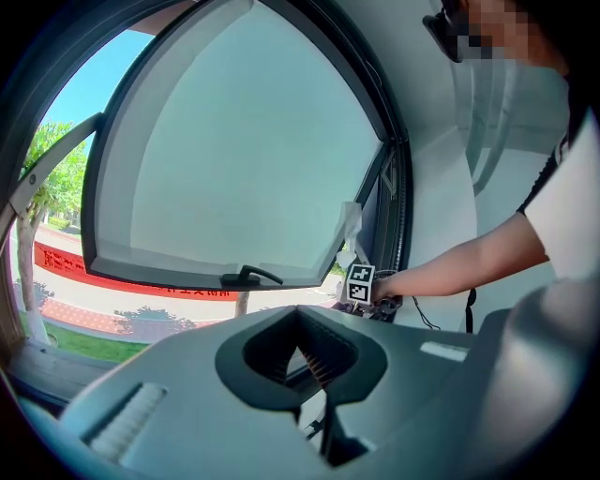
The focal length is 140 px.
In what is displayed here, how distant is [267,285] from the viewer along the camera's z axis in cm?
44.1

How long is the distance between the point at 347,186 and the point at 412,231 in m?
0.312

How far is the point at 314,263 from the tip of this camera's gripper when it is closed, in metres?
0.499

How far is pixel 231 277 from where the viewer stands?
1.199 feet

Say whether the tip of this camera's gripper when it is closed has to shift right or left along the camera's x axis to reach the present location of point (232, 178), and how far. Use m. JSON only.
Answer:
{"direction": "left", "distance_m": 0.154}

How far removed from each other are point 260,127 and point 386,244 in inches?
21.95

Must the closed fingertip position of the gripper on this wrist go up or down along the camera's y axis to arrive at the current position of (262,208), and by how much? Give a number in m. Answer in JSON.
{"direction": "up", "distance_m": 0.131}

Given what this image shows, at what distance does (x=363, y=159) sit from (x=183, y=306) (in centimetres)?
430.5

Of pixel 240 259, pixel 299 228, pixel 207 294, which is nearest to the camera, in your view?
pixel 240 259

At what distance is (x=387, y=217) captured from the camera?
508 millimetres

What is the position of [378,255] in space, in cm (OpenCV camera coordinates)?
(31.7, 7.0, 51.3)

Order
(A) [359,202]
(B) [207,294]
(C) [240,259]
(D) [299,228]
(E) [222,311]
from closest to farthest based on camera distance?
(C) [240,259] < (D) [299,228] < (A) [359,202] < (B) [207,294] < (E) [222,311]

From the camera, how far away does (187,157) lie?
0.217 metres

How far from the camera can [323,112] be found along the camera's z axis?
0.341 m

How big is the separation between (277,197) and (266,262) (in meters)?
0.209

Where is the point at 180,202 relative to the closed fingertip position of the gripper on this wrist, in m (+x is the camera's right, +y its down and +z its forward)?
(-0.253, -0.128, 0.132)

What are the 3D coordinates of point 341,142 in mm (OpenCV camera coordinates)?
(152, -330, 428)

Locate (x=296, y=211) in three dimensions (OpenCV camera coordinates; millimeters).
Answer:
(-4, -82, 436)

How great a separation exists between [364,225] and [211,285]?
60.0 cm

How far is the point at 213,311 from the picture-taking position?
10.457 feet

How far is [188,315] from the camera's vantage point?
2.841 meters

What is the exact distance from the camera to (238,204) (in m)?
0.323

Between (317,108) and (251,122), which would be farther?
(317,108)

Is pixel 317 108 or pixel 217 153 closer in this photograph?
pixel 217 153

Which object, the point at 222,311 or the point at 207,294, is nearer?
the point at 207,294

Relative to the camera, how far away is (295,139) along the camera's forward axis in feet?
1.099

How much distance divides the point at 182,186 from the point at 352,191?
1.915 ft
